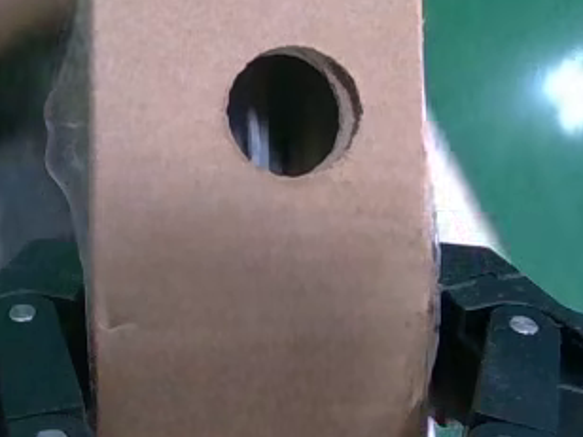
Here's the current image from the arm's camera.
Q1. Where along the depth axis is point (555,123), counting from the camera? Use a full sentence.
A1. From the viewpoint of this photo, point (555,123) is 69.9 centimeters away.

Q2. what is distance between point (555,123) and point (574,165)
Use a full sentence.
A2. Taking depth into account, point (555,123) and point (574,165) are 3.8 centimeters apart.

Q3. how far away is point (2,161) from the camera in this shot
Use a full sentence.
A3. Looking through the camera, point (2,161) is about 52.7 centimeters away.

